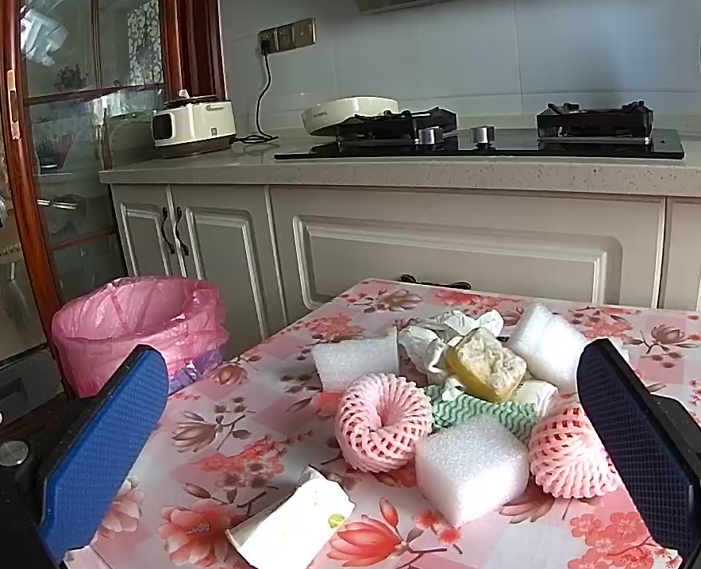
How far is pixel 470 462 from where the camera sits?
0.334 meters

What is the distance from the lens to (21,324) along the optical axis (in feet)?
7.497

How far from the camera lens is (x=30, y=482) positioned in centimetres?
7.0

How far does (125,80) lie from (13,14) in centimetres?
53.3

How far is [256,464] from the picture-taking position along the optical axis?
0.430m

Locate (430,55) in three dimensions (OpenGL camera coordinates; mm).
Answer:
(221, 629, -1242)

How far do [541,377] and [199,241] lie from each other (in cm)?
96.4

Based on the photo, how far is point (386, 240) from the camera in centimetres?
84.9

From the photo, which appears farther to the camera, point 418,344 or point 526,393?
point 418,344

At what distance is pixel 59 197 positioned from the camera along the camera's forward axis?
1.453 metres

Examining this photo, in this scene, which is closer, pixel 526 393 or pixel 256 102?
pixel 526 393

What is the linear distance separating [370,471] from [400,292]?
40.6 cm

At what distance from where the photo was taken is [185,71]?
170.2cm

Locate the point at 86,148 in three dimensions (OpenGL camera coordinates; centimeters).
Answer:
(-93.9, 44.3, -150.0)

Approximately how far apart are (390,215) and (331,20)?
907 mm

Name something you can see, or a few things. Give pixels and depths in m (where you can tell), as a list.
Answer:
- flattened white carton (292,532): 0.313 m
- green-striped cloth (483,410)
- yellow sponge (491,365): 0.426 m
- white foam block (471,468): 0.330 m

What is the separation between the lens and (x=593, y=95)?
1025mm
